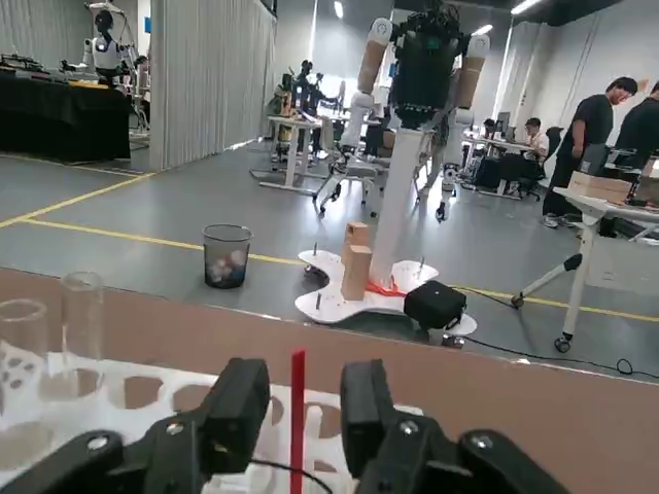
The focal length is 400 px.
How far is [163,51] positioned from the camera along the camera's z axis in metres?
4.000

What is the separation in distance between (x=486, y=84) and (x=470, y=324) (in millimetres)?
6162

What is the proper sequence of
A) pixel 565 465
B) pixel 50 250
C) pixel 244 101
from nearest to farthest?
pixel 565 465 → pixel 50 250 → pixel 244 101

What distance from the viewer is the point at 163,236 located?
263.0 cm

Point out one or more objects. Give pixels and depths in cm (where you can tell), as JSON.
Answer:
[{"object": "clear glass tube", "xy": [81, 310]}, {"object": "rack", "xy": [125, 395]}, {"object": "thin red rod", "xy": [297, 407], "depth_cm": 14.9}]

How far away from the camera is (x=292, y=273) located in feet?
7.831

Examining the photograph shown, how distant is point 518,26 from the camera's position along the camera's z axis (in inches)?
252.44

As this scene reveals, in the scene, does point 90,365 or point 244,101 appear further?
point 244,101

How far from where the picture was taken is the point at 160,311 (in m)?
0.417

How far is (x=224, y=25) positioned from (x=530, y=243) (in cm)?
479.6

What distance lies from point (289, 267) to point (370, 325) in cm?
73.6

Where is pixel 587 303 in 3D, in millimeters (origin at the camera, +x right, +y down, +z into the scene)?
(1699, 347, 2636)

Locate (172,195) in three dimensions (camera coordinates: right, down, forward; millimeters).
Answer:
(-1451, -509, 3595)

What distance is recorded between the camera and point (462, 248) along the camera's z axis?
3.388 metres

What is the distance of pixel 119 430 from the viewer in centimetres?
15.9

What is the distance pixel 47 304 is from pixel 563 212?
5.665 m

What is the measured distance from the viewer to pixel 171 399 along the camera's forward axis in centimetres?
18.0

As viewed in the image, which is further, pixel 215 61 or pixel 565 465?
pixel 215 61
